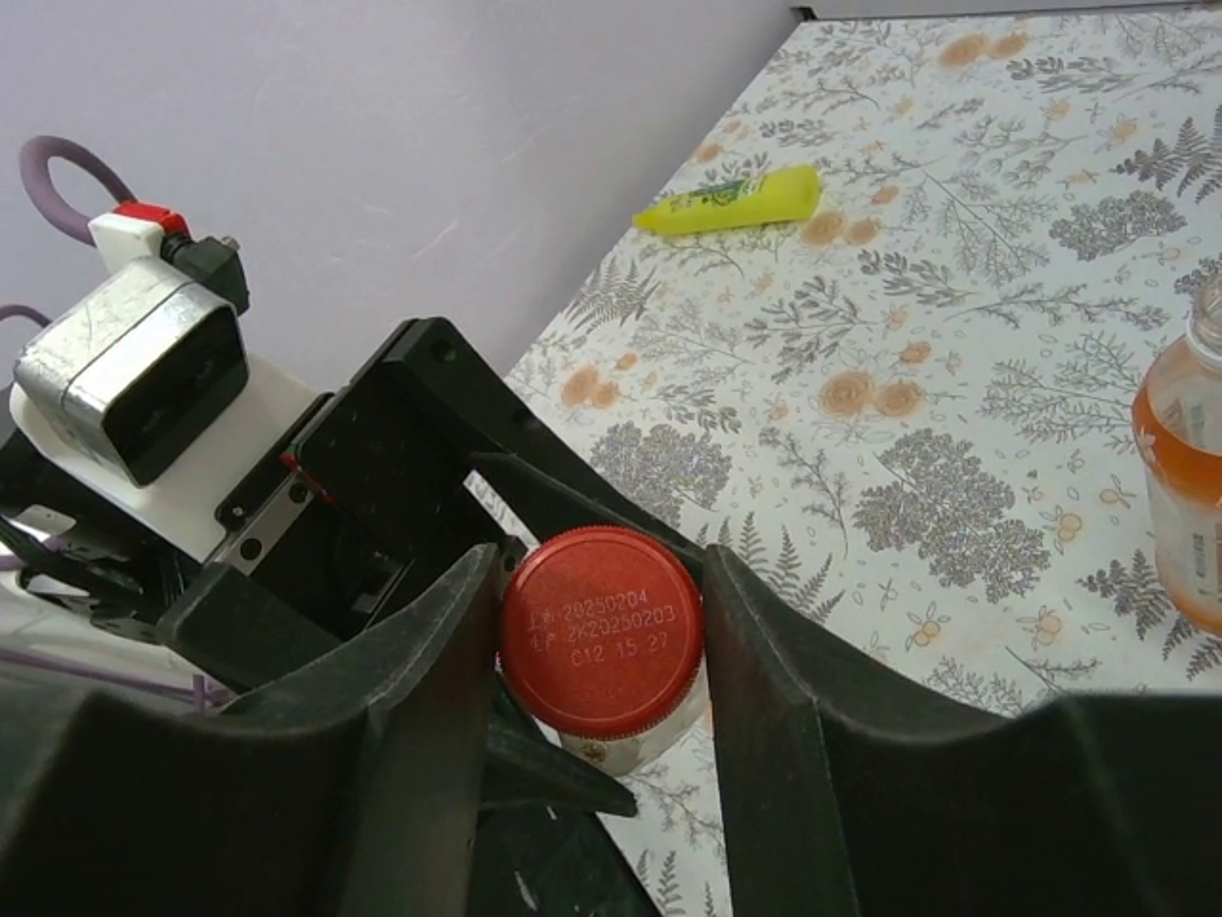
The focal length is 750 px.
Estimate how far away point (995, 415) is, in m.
0.469
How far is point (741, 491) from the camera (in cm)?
55.8
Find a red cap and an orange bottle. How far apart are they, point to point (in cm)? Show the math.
Red cap: pixel (604, 621), depth ~ 12.8 cm
Orange bottle: pixel (1177, 409), depth ~ 23.7 cm
Difference in the image plane ~ 18.7 cm
Depth difference = 23.7 - 12.8 = 10.9 cm
Straight-line distance = sqrt(difference in the image plane**2 + depth difference**2) = sqrt(18.7**2 + 10.9**2) = 21.6 cm
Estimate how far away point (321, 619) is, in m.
0.218
